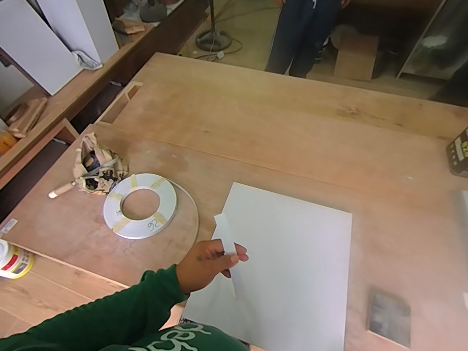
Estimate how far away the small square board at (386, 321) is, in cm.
72.4
